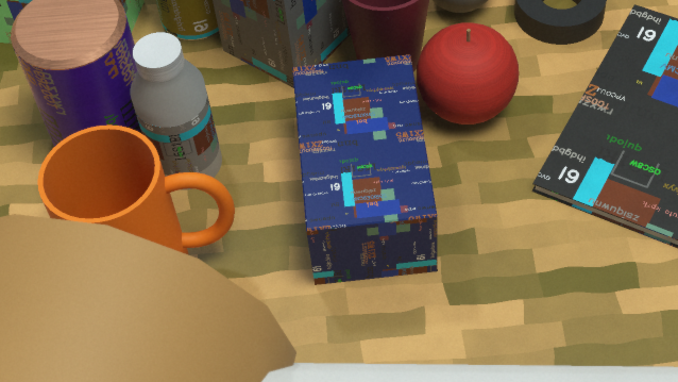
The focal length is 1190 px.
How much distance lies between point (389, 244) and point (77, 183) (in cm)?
19.6

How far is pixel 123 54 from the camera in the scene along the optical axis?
0.764 metres

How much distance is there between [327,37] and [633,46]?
0.722 ft

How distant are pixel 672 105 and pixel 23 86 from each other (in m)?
0.466

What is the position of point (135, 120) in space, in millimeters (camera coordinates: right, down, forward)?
(-138, -47, 806)

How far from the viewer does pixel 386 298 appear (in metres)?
0.750

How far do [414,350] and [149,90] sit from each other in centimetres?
23.0

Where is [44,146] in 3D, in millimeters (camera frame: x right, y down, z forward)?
(-208, -32, 843)

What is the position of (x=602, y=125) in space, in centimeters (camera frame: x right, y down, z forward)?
(18.0, -4.5, 80.9)

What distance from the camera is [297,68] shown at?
78.7 cm

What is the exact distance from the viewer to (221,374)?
0.900 feet

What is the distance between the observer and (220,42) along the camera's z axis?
0.892 metres

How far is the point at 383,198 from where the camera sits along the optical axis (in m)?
0.719

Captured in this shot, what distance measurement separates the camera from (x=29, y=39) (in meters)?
0.752

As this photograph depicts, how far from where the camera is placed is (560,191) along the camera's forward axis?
0.779 meters

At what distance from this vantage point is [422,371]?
0.305 meters
